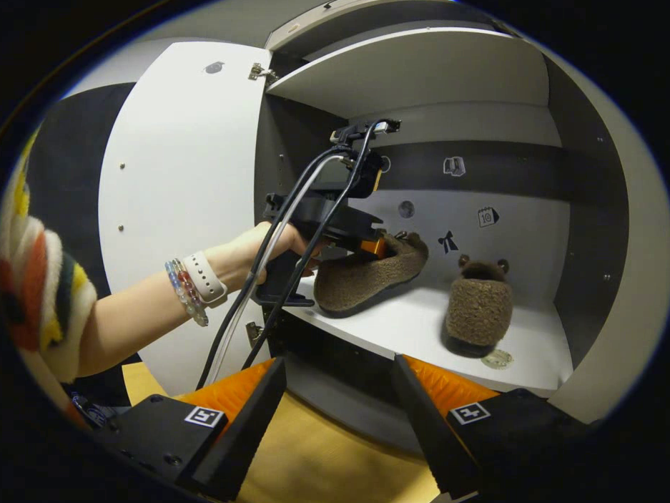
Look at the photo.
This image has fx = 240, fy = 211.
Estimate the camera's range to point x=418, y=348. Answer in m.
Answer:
Estimated at 0.21 m.
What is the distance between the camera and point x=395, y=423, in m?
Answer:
0.27 m from the camera.
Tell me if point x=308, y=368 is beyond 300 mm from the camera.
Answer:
yes
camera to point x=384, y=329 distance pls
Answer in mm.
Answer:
Close to 261 mm.
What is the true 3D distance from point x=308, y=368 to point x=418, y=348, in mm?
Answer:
I get 328 mm.
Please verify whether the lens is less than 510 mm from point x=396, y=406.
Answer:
yes
